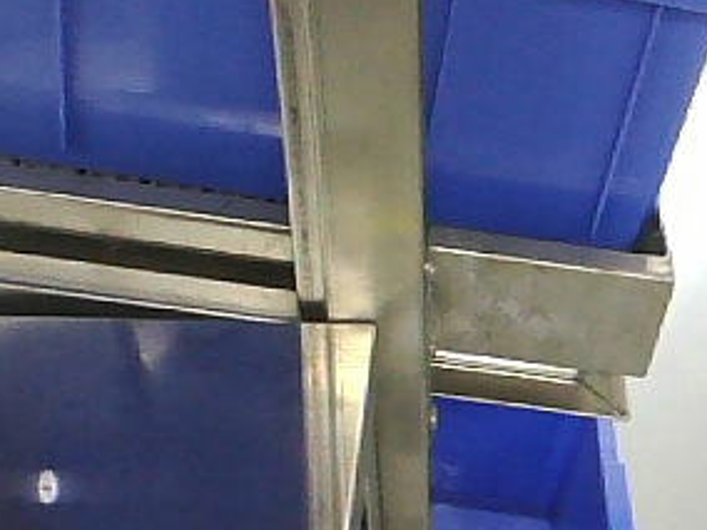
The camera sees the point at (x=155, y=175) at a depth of 68cm.
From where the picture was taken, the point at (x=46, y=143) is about 68cm away.
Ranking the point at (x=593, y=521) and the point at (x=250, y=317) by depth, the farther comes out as the point at (x=593, y=521).
